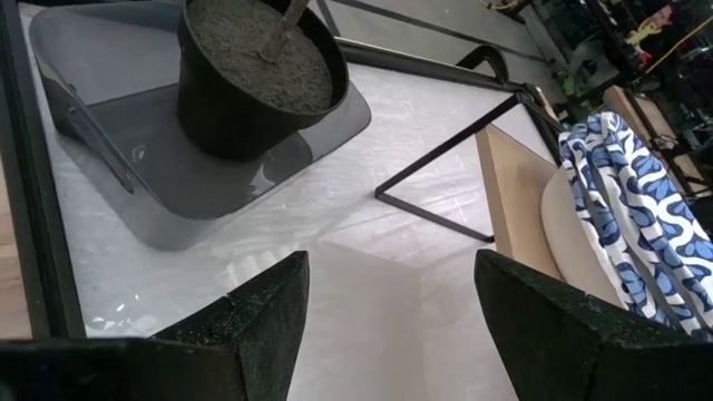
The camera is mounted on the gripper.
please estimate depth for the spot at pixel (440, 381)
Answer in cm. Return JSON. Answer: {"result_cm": 34.3}
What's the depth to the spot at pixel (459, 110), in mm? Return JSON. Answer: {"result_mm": 597}
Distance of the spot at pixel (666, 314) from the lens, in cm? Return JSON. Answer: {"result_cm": 19.9}
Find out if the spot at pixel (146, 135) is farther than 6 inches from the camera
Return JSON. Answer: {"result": true}
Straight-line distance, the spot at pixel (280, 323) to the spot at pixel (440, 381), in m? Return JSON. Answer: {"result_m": 0.316}
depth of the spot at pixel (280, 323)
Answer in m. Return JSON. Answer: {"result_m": 0.078}
